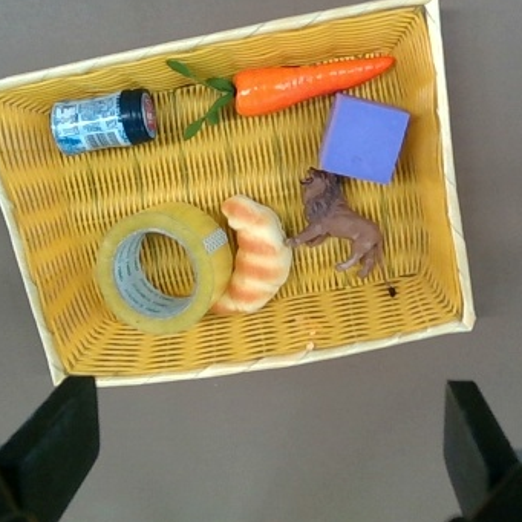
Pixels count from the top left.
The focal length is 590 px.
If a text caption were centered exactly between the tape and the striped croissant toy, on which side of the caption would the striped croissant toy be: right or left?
Right.

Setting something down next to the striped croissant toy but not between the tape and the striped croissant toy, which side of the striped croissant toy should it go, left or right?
Right.

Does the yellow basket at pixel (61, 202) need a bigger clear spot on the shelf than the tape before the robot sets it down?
Yes.

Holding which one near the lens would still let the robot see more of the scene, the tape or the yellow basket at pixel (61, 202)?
The tape.

